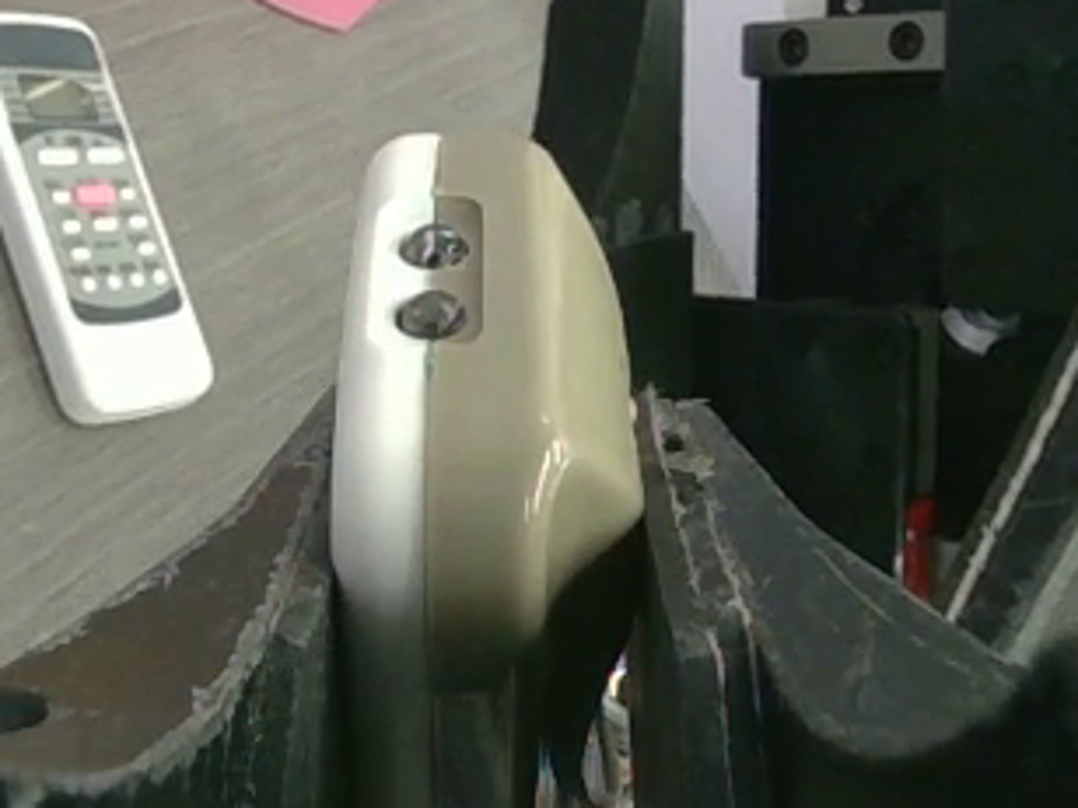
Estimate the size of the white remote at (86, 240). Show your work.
Actual size: about 13.5 cm
Endpoints: (9, 15), (147, 416)
Size in the image = sqrt((147 - 9)^2 + (416 - 15)^2) = 424 px
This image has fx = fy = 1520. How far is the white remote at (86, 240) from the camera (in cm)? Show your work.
Depth = focal length * actual size / size in the image = 1520 * 13.5 / 424 = 48.4 cm
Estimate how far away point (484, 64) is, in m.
0.73
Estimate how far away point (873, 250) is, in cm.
23.5
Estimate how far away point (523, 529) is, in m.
0.10
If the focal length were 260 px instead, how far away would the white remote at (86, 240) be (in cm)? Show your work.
Depth = focal length * actual size / size in the image = 260 * 13.5 / 424 = 8.3 cm
